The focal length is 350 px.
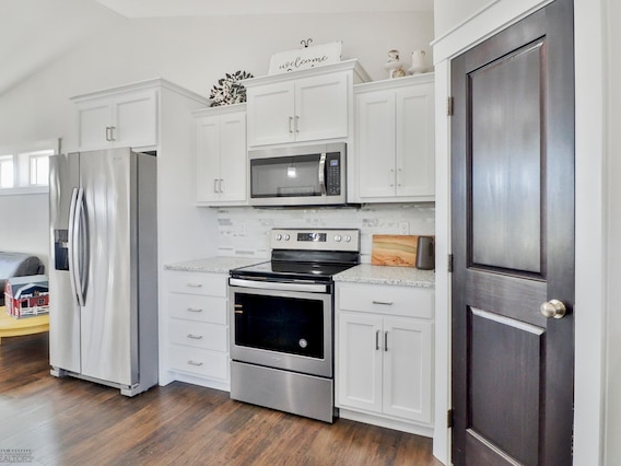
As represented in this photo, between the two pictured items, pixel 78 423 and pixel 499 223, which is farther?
pixel 78 423

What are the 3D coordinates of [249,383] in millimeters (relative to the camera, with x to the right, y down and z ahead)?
(-407, 1014, 2400)

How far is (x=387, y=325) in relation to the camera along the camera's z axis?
2.04m

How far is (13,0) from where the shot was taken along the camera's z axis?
321 cm

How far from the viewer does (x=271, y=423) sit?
2.19 m

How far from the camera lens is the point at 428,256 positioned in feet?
7.60

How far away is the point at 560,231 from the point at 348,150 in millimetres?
1464

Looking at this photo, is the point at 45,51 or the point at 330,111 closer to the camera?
the point at 330,111

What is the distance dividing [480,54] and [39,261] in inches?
193

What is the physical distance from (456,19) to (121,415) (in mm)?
2960

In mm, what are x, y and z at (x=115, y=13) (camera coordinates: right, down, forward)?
(-1971, -2219, 3631)

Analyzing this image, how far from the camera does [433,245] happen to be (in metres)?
2.32

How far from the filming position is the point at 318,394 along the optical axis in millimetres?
2197

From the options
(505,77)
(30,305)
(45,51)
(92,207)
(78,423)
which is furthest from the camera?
(45,51)

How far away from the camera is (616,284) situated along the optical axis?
107 cm

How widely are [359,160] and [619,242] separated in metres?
1.60

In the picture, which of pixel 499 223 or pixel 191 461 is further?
pixel 191 461

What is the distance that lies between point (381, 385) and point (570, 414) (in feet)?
3.32

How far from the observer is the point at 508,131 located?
4.68ft

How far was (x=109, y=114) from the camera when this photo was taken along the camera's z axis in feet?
9.44

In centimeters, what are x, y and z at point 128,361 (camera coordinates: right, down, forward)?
(-128, 91, 253)

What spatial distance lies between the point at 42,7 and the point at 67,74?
94 cm

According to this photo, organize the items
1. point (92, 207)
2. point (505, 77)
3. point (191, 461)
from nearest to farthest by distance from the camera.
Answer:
point (505, 77), point (191, 461), point (92, 207)
